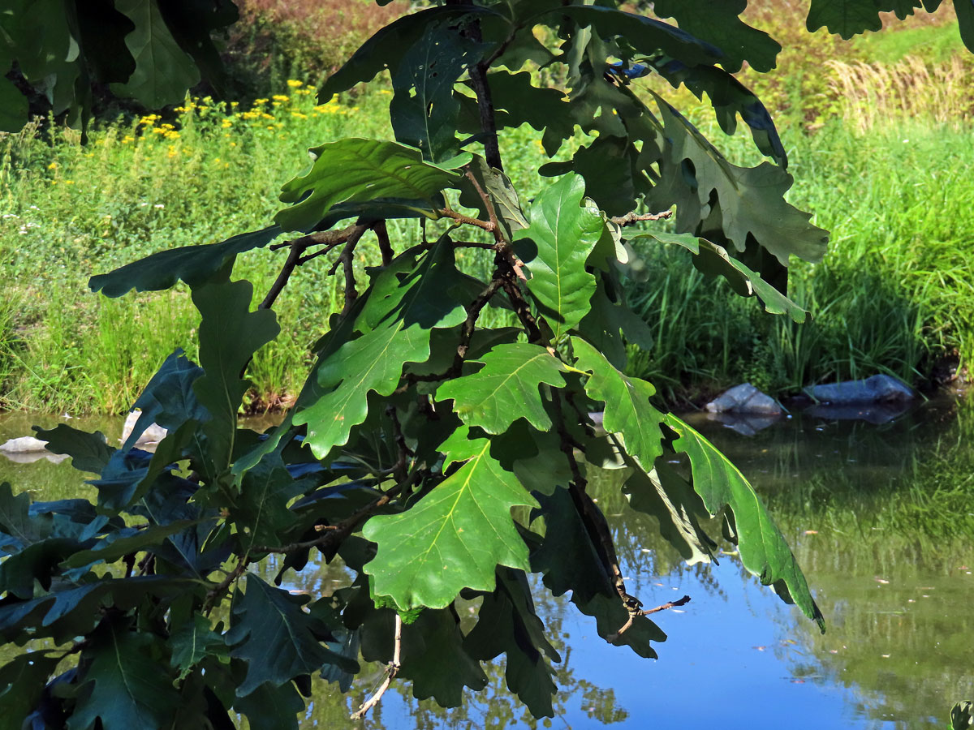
From where the picture was taken, the bare twig at pixel (389, 672) is about 968mm away.
Relative to the camera, the green oak leaf at pixel (379, 347) sits at a depth of 933mm.
In this image, the depth of the shaded leaf at pixel (745, 519) is roughly 928mm.
Seen from the camera, the spot at (648, 423) lies at a depth of 898mm.
Seen from the camera, the spot at (113, 38) lies at a depth of 1139mm.
From the look of it, the spot at (455, 503) is 885mm from the camera.
The z-distance from the camera to the spot at (200, 12) is 1170mm.
